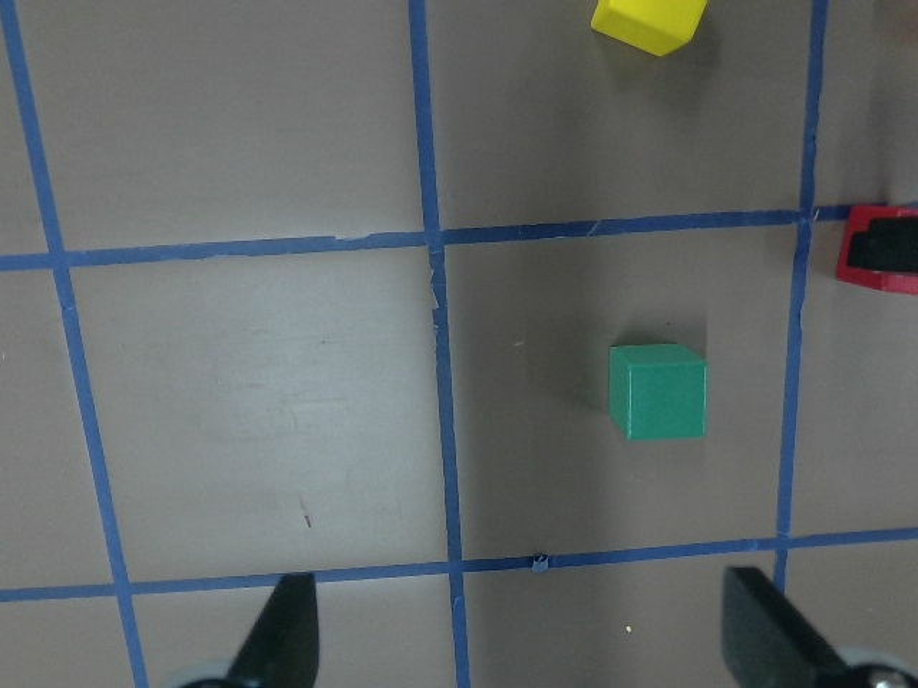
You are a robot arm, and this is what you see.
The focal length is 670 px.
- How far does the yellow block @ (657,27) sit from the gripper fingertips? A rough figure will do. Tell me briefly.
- Something like 0.32 m.
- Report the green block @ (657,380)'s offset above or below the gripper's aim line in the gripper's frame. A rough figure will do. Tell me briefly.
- Offset is 0.01 m up.
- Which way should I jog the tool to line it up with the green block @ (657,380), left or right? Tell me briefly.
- Looks like right.
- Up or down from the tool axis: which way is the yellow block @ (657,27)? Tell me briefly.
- Go up.
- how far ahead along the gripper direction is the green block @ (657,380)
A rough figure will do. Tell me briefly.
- I'd say 0.25 m.
